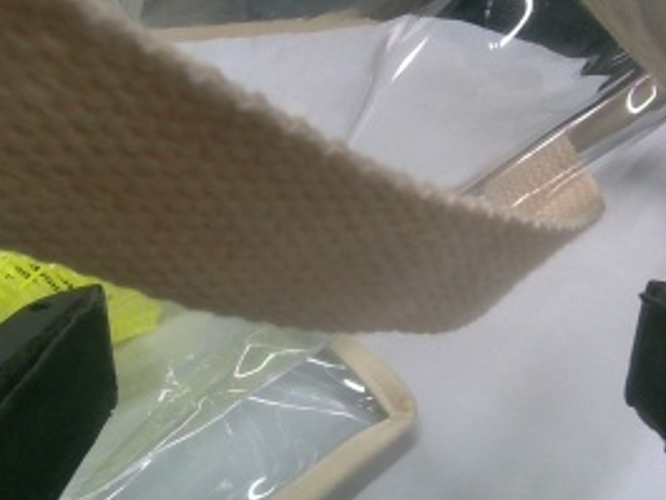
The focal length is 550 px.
Work out how far the surface at [204, 481] is from the surface at [370, 255]. Roughly is fine. Spell it out.
Twelve centimetres.
Compute the depth of the surface at [649, 317] in camera coordinates. Roughly is fine. Spell it out.
Eight centimetres.
Compared with the surface at [637, 237], is the surface at [546, 207] farther from the camera? (Y/N)
N.
Compute the norm of the vector from the surface at [637, 237] to the surface at [368, 290]. Roughly is fine. Spell it out.
Thirty centimetres.
For this image, determine the depth of the surface at [634, 297]. Roughly is fine. Spell it out.
Twenty-six centimetres.
More than 4.6 centimetres between the camera and the surface at [370, 255]? (Y/N)
Y.
